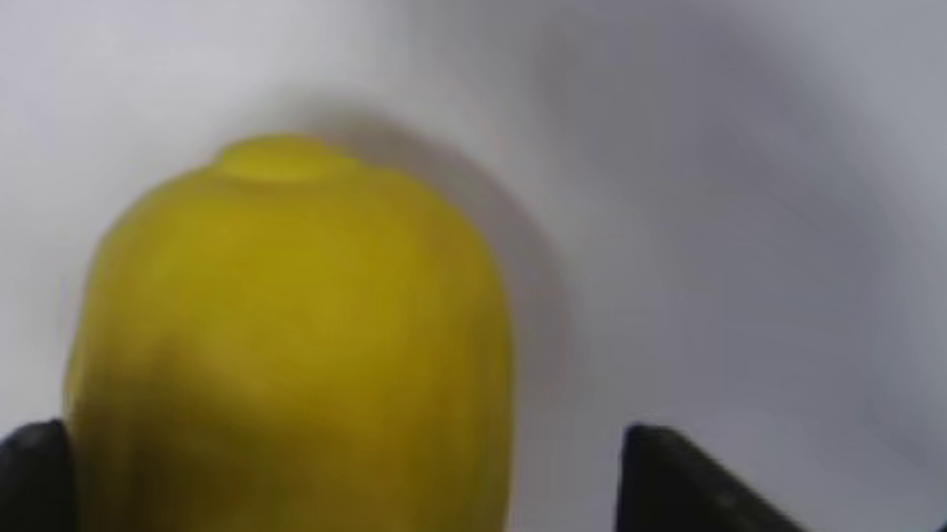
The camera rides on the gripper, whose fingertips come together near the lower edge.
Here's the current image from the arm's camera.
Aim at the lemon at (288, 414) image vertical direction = up
